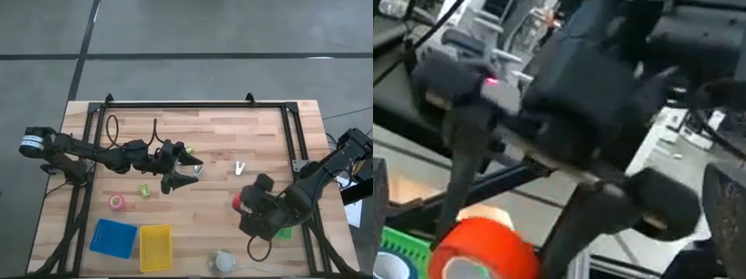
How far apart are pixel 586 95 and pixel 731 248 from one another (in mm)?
192

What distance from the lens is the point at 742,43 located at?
11.64 inches

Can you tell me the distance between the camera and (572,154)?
29.7 centimetres

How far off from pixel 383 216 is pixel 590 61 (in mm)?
207

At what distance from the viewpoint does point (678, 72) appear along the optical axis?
1.023 feet

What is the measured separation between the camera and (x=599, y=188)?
294 millimetres

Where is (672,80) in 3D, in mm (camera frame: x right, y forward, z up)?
(69, 311, 37)

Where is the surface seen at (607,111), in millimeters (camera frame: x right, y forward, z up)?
(27, 288, 17)

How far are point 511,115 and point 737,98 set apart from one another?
0.438 feet

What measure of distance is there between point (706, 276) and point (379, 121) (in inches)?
22.63

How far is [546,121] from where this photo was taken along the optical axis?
0.967ft

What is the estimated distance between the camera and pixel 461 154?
0.955 ft

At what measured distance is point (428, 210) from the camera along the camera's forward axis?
0.586 metres

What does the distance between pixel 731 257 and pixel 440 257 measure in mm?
210

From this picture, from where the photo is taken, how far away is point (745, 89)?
0.968 ft

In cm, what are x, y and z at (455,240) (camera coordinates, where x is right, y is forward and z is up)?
(-5.9, 27.4, -5.6)

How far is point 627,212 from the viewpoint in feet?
0.953

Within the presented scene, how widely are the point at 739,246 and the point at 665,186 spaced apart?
0.662 ft
